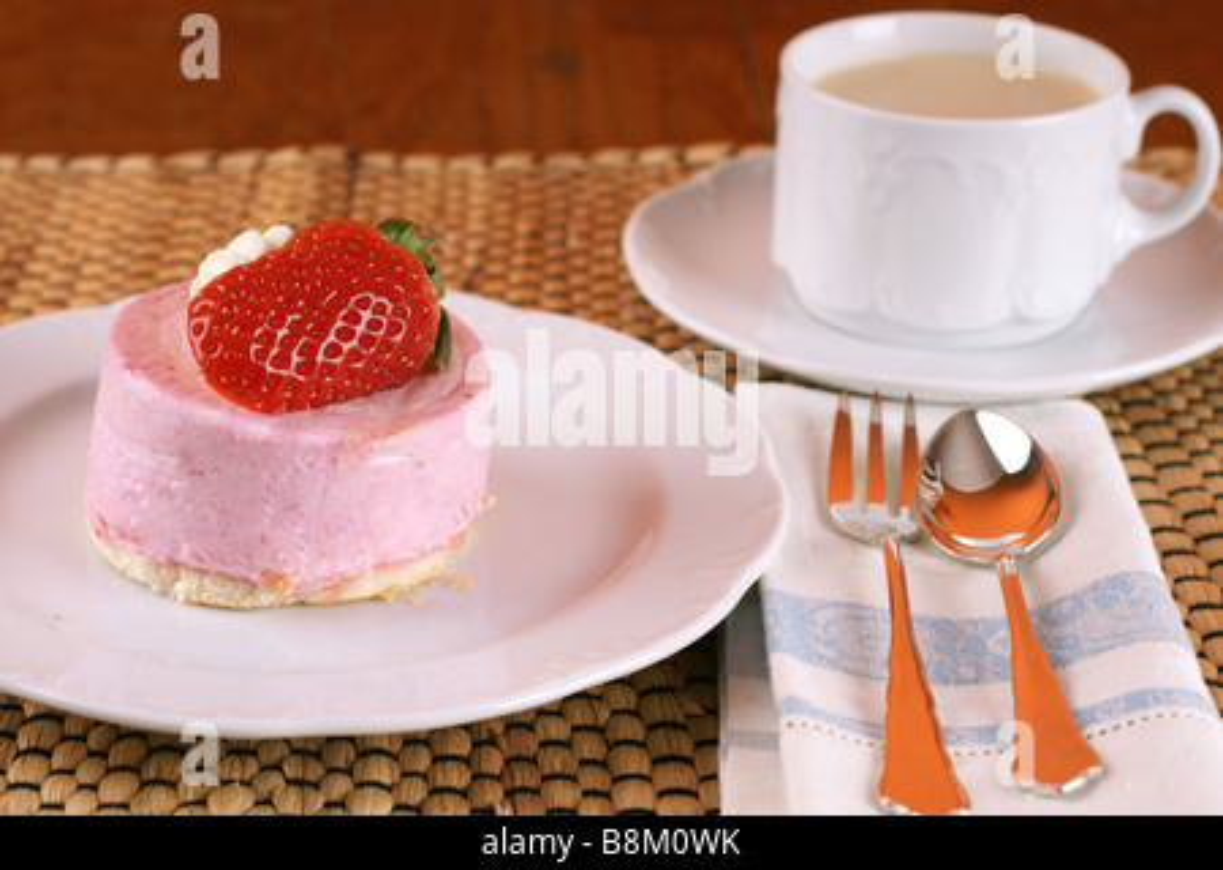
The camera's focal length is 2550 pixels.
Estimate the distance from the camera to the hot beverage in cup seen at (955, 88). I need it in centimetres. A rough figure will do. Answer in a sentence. I'd estimate 68 centimeters.
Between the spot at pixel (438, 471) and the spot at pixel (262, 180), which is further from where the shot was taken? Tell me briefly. The spot at pixel (262, 180).
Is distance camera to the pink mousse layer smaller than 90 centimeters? Yes.
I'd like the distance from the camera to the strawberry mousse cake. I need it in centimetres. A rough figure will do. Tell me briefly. Somewhere near 54 centimeters.
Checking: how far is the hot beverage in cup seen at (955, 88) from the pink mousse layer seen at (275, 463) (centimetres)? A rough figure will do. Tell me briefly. Looks like 24 centimeters.
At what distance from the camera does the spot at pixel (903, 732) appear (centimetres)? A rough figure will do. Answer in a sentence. I'd estimate 50 centimeters.
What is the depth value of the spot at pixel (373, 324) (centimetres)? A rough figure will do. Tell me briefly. Close to 54 centimeters.
